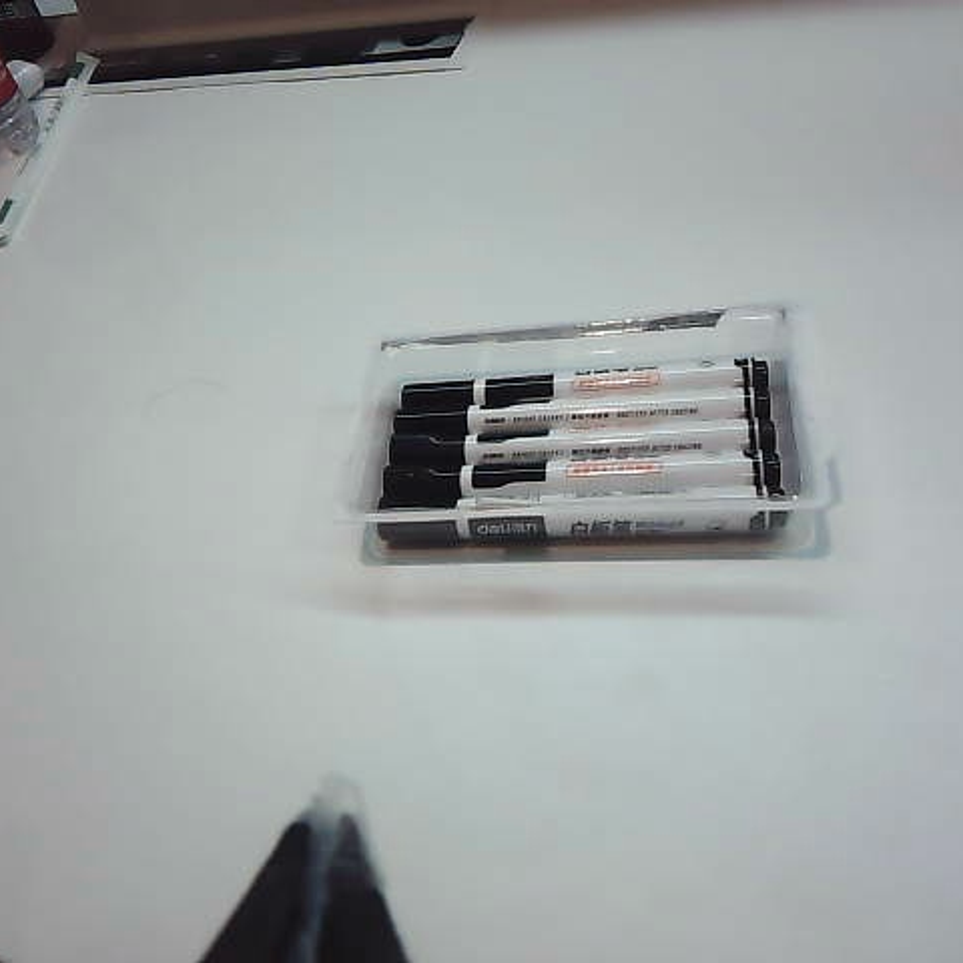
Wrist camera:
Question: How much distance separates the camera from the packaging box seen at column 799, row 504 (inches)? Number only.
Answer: 12.0

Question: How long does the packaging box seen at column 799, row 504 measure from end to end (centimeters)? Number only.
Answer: 17.5

